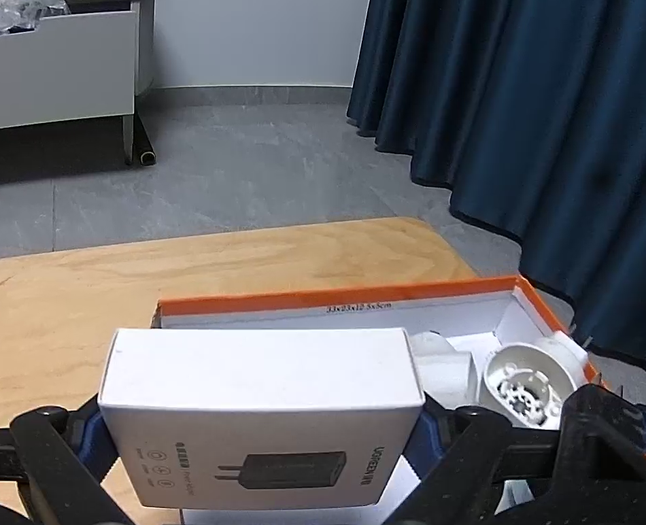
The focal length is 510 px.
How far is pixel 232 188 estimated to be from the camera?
46.09 inches

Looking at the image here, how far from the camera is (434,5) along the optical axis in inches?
47.59

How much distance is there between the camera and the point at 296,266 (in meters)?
0.358

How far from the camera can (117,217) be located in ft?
3.273

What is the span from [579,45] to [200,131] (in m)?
1.023

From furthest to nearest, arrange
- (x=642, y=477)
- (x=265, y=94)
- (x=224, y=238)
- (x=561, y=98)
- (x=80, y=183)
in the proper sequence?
(x=265, y=94) > (x=80, y=183) > (x=561, y=98) > (x=224, y=238) > (x=642, y=477)

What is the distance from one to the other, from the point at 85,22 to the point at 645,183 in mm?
1097

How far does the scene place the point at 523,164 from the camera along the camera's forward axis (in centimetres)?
110.8

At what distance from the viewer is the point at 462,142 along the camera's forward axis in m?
1.250

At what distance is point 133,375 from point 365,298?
0.178 meters

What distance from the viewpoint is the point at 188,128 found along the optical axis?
1388 mm

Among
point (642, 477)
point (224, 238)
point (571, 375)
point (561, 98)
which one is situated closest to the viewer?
point (642, 477)

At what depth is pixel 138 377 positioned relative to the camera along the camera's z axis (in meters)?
0.109

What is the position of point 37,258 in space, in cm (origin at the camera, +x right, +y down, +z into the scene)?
(-19.8, -0.4, 31.4)

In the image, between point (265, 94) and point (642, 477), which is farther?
point (265, 94)

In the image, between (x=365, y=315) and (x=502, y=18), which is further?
(x=502, y=18)

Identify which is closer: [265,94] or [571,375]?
[571,375]

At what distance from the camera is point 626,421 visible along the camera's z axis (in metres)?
0.154

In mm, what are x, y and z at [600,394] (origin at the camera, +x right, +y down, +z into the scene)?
(104, 47, 164)

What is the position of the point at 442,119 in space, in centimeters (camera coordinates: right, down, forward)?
(30.9, -36.2, 123.8)

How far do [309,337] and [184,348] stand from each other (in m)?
0.030

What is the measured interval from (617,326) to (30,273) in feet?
3.251

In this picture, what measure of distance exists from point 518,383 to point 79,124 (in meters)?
1.407
